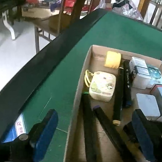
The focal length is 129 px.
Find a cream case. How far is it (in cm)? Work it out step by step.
Location: (102, 85)
Endpoints: (90, 83), (114, 89)
Size in the image = √((114 - 90)² + (89 - 83)²) = 25 px
Real size ≈ 4.6 cm
Depth = focal length · real size / size in the image = 129 · 4.6 / 25 = 23.7 cm
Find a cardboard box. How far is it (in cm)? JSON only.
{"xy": [75, 102], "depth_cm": 18.1}
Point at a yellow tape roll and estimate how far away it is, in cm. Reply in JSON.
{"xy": [113, 59], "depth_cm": 28.0}
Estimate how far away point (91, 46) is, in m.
0.297
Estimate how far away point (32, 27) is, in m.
1.883
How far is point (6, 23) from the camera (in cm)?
135.5
